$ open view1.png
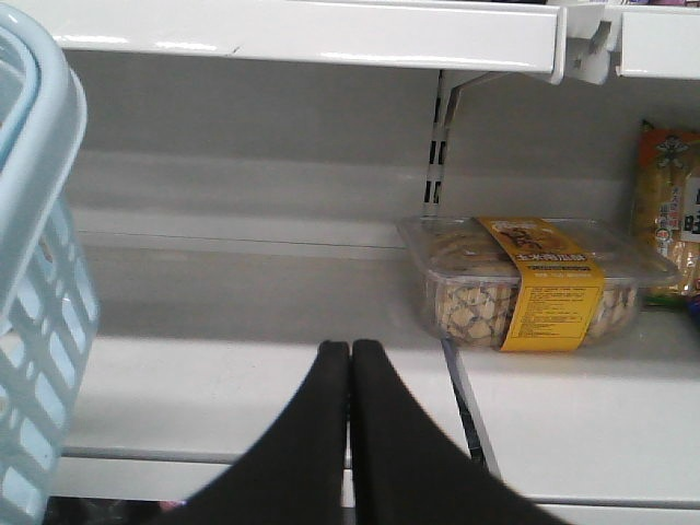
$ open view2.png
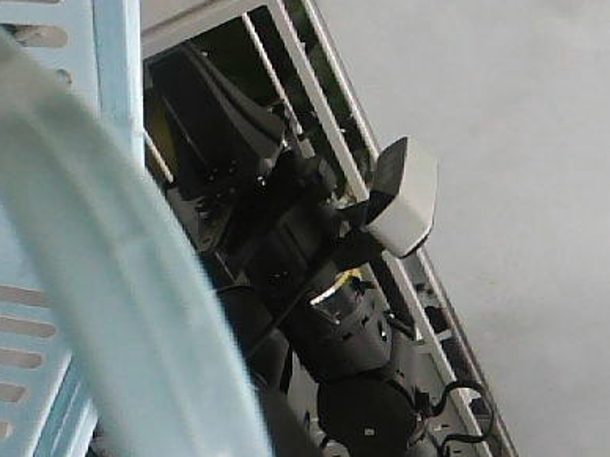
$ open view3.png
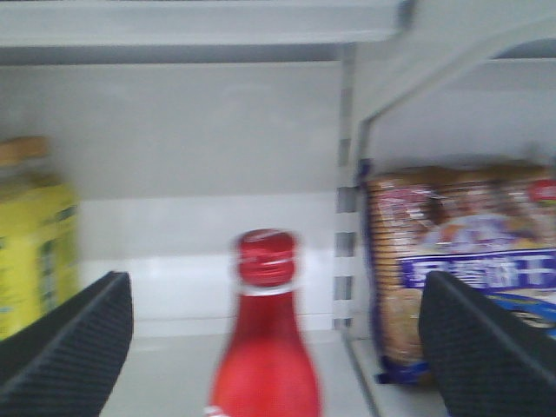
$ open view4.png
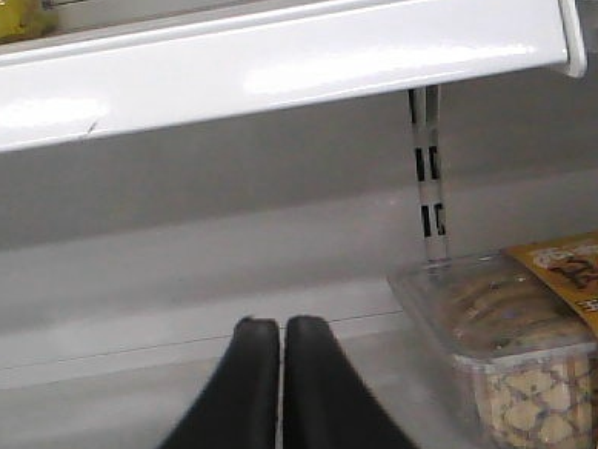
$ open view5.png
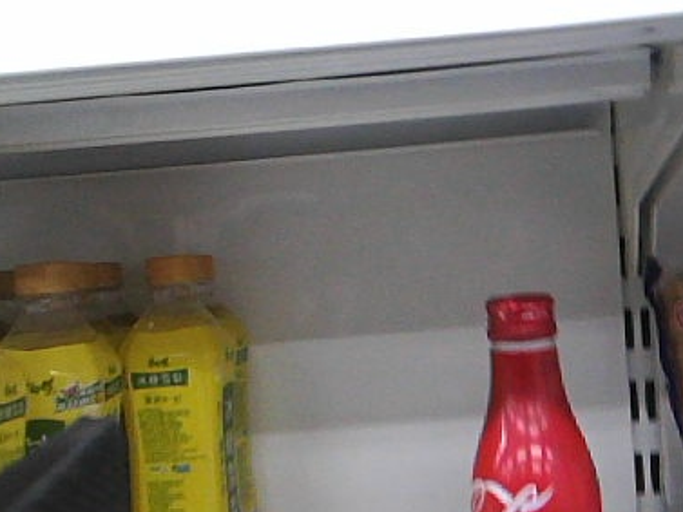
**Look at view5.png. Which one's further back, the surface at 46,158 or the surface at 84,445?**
the surface at 46,158

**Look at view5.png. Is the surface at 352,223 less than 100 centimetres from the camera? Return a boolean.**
true

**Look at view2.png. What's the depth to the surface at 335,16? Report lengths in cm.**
117.5 centimetres

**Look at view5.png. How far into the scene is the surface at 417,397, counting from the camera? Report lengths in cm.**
62.5 centimetres

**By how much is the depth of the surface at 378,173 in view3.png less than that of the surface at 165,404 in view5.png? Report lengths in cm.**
13.4 centimetres

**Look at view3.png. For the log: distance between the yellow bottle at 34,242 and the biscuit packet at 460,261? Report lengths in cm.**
34.4 centimetres

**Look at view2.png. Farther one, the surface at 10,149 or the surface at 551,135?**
the surface at 551,135

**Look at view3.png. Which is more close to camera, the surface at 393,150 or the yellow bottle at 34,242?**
the yellow bottle at 34,242

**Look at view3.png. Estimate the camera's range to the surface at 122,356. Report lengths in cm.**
11.1 centimetres

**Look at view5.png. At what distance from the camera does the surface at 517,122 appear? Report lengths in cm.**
56.2 centimetres

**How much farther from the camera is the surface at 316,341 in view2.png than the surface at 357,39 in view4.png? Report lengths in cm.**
18.6 centimetres

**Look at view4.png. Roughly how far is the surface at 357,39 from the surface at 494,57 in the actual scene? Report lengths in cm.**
4.3 centimetres

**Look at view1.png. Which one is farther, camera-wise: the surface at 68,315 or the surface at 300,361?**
the surface at 300,361

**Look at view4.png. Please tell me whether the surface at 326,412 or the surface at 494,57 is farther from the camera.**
the surface at 494,57

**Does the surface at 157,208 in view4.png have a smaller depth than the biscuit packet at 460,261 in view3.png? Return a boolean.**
false

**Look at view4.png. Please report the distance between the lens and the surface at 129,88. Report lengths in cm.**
24.4 centimetres

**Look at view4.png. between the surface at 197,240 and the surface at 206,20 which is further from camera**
the surface at 197,240

